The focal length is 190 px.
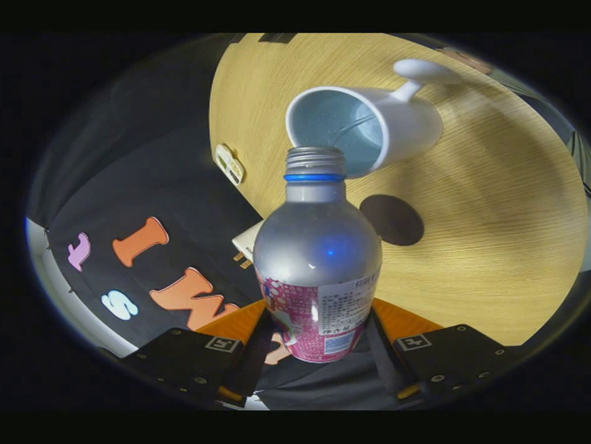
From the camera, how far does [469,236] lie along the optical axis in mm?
176

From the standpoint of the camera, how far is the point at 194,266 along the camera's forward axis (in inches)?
24.38

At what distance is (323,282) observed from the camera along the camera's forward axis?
2.77 inches

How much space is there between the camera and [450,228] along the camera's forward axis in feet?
0.643

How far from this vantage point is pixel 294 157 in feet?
0.259

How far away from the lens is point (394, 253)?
319 mm

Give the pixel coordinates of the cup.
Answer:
(369, 126)

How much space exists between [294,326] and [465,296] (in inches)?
14.81

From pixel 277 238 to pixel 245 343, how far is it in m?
0.070

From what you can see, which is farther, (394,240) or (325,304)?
(394,240)

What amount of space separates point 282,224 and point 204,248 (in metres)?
0.705

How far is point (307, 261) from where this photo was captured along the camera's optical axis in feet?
0.233

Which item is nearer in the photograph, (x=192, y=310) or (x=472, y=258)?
(x=472, y=258)

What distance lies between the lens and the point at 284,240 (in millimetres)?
77

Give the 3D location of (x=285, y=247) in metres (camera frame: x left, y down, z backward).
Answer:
(0.004, 0.013, -0.075)

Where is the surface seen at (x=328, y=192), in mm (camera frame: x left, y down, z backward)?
(-14, -17, -80)

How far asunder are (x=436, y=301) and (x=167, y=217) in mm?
993

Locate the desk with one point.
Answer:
[498, 246]

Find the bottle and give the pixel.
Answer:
(316, 259)

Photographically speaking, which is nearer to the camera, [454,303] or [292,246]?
[292,246]
